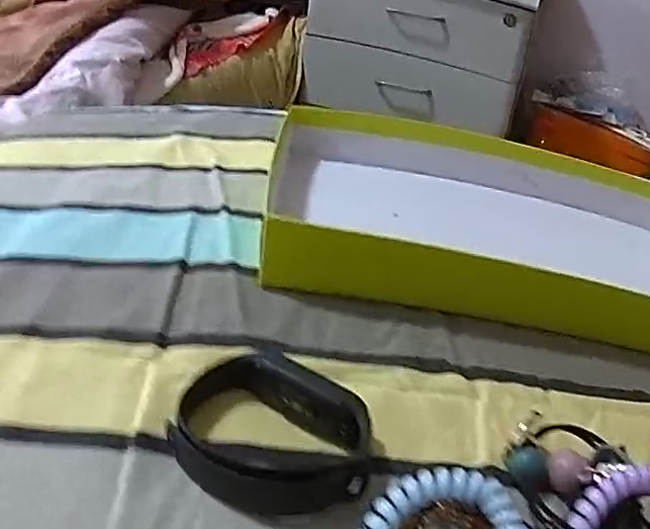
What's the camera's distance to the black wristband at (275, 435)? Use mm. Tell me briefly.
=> Roughly 201 millimetres.
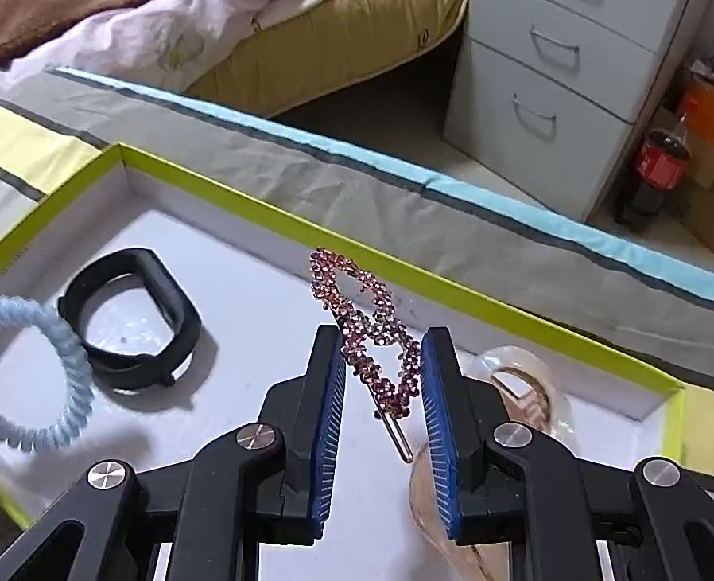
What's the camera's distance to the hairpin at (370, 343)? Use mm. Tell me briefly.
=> Roughly 135 millimetres.
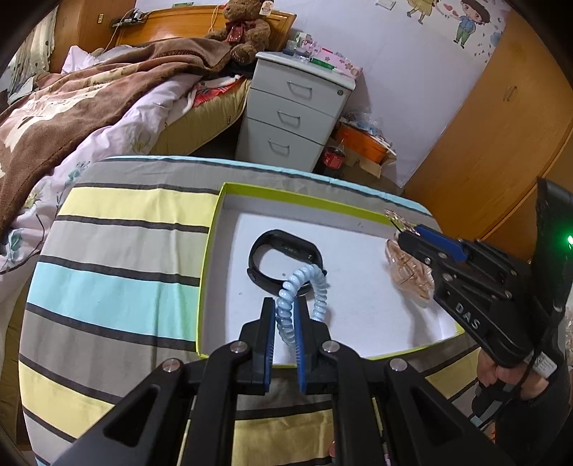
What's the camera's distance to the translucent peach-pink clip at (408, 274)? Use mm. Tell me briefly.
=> Roughly 214 millimetres.
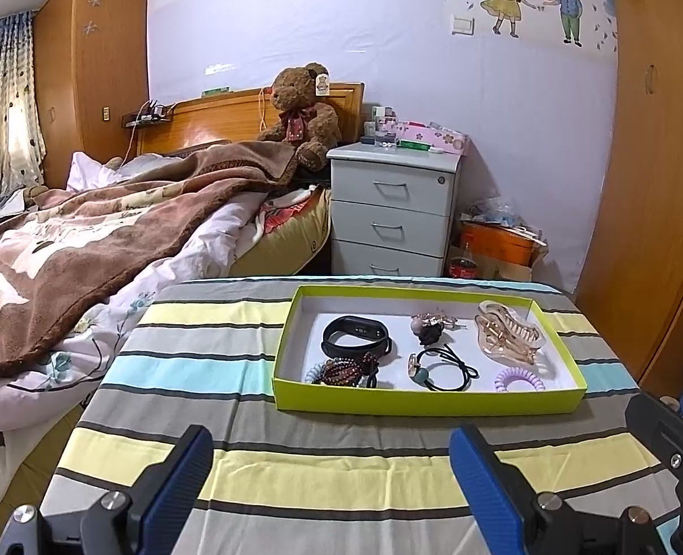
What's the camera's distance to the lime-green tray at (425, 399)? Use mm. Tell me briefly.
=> Roughly 249 millimetres.
